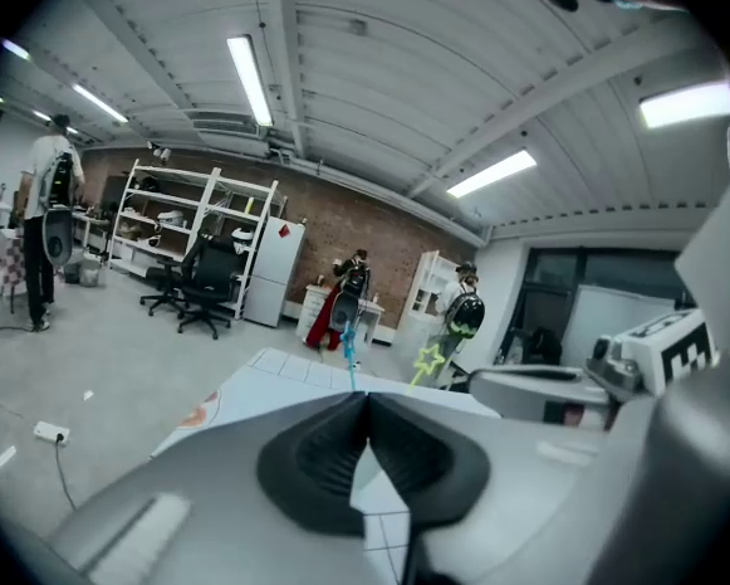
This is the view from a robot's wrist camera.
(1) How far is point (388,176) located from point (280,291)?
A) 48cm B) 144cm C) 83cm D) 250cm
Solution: D) 250cm
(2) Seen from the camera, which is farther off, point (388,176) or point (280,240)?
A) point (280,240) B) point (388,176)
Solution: B) point (388,176)
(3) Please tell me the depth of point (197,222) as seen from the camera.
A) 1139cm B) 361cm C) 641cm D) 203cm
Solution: D) 203cm
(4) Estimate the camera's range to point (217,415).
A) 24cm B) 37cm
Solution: A) 24cm
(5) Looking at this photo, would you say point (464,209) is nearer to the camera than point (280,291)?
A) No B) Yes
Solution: A) No
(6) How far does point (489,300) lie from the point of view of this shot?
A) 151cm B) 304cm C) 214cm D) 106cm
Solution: B) 304cm
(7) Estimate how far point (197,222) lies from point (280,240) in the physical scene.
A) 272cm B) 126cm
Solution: B) 126cm
